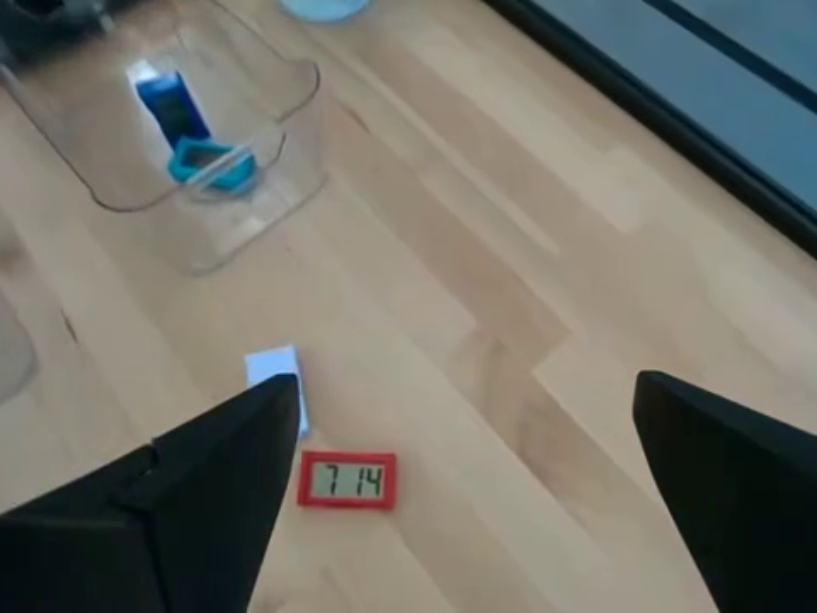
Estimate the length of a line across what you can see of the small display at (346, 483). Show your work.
True size ~ 3.5 cm
Endpoints: (345, 508), (348, 452)
Apparent size = sqrt((348 - 345)**2 + (508 - 452)**2) = 56 px
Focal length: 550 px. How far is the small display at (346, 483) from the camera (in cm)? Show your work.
Depth = focal length * true size / apparent size = 550 * 3.5 / 56 = 34.4 cm
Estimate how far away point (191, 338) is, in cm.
40.8
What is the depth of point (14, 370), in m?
0.398
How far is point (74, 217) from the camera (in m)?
0.452
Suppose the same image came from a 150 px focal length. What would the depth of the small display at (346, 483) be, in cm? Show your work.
Depth = focal length * true size / apparent size = 150 * 3.5 / 56 = 9.4 cm
